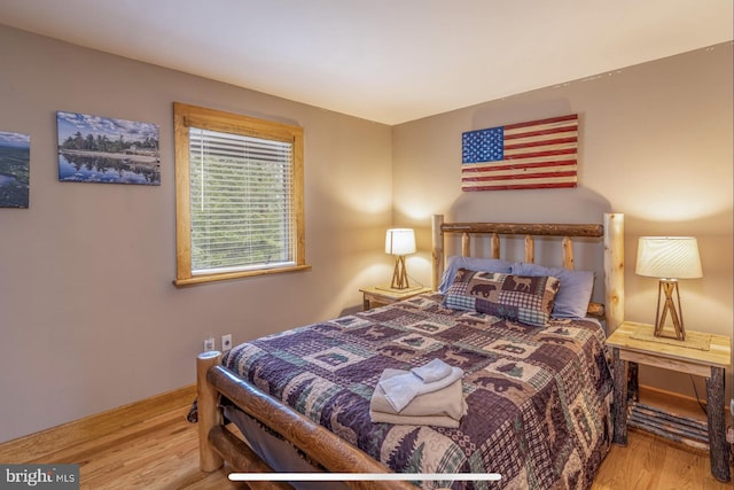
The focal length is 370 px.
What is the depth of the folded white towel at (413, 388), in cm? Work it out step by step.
Opposite edges: (375, 391), (460, 386)
Physical span ≈ 30.2 cm
Apparent span = √((460 − 375)² + (391 − 386)²) = 85 px
Distance from the camera = focal length × physical span / apparent span = 370 × 30.2 / 85 = 131.5 cm
